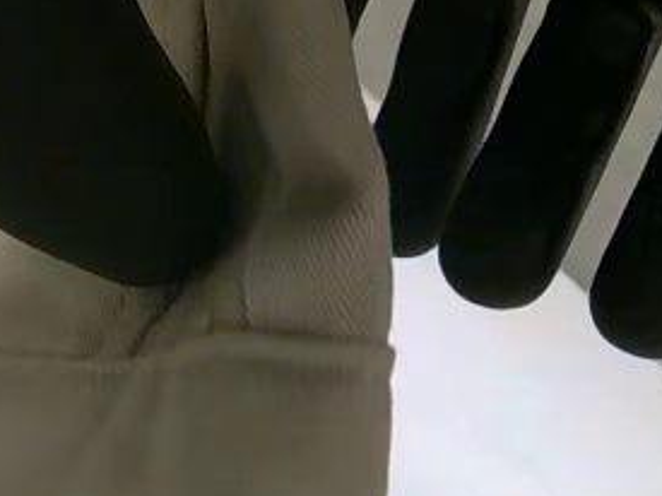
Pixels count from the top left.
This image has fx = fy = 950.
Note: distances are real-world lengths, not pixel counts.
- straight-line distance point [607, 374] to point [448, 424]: 7.6 in
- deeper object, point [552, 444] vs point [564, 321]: Point [564, 321]
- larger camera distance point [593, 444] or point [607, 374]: Point [607, 374]
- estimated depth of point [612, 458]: 19.9 in
